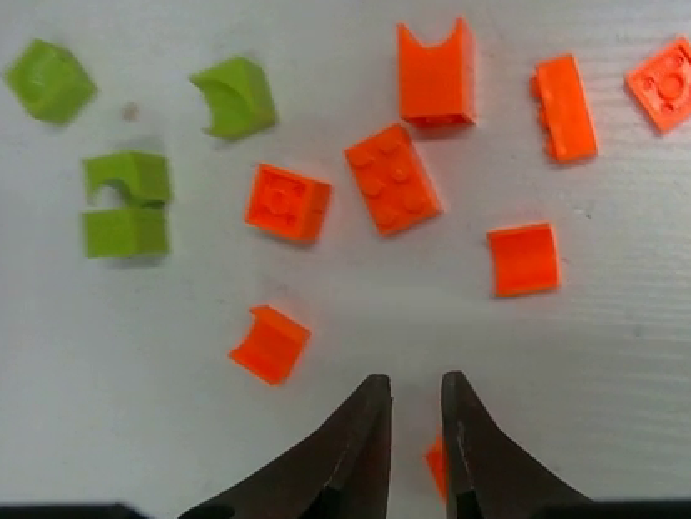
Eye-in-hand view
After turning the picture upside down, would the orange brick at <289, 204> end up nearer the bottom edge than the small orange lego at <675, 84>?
no
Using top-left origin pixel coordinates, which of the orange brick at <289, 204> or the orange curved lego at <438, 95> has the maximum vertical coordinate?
the orange brick
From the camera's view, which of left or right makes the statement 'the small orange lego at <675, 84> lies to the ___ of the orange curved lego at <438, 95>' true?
right
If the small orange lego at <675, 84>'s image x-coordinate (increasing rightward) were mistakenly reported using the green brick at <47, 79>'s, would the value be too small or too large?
too small
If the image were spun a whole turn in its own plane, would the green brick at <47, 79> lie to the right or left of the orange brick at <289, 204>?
left
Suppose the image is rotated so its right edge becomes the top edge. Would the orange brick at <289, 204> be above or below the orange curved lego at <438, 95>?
below
